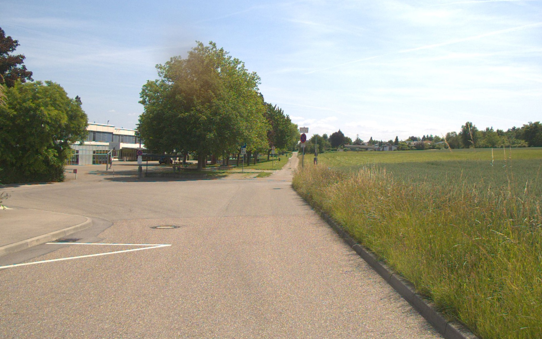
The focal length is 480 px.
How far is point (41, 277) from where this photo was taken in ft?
21.1

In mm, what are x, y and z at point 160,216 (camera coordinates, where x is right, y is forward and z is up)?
(-3549, 15442, -1457)

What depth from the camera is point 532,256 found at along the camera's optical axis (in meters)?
3.97

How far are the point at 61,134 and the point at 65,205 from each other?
27204mm

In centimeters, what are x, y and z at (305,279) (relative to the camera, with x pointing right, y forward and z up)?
(47, 658, -144)

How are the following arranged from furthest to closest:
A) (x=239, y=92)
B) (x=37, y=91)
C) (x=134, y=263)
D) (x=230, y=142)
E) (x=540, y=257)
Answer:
(x=239, y=92) > (x=230, y=142) > (x=37, y=91) > (x=134, y=263) > (x=540, y=257)

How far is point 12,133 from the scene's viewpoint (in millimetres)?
41161

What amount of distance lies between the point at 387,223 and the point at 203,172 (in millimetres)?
47947

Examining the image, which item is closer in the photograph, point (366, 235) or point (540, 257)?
point (540, 257)

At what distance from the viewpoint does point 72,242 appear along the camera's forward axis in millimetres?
9418

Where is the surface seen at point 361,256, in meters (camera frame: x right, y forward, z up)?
(1.58, 8.29, -1.44)

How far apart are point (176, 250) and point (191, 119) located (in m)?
42.3

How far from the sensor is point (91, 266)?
7209 mm

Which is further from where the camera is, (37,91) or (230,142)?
(230,142)

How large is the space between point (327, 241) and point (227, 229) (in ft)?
9.56

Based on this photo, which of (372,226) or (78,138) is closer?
(372,226)

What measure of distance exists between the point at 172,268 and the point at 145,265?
49cm

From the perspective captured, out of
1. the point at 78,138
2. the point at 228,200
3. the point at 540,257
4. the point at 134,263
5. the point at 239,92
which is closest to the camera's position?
the point at 540,257

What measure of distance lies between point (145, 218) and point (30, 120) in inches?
1239

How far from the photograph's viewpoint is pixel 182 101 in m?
50.7

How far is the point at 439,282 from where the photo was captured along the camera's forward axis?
5.20 meters

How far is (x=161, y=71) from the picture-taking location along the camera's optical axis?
64.2 m

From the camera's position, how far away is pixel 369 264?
770 centimetres
